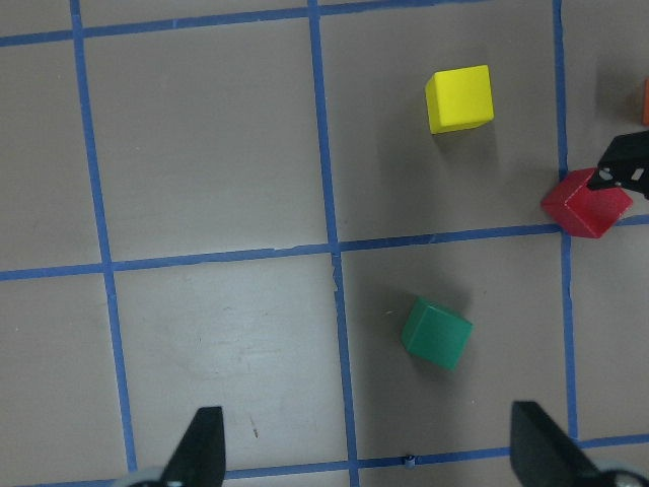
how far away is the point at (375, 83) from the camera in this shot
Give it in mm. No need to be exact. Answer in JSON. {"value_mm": 477}
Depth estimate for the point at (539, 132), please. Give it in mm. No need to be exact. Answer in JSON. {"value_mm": 481}
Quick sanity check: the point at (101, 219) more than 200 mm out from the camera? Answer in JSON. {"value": true}
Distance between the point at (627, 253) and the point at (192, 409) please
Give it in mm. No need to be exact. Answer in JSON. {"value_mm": 491}
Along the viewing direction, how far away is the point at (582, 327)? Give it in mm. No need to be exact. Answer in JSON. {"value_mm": 499}
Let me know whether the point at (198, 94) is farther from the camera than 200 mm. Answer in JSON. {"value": true}
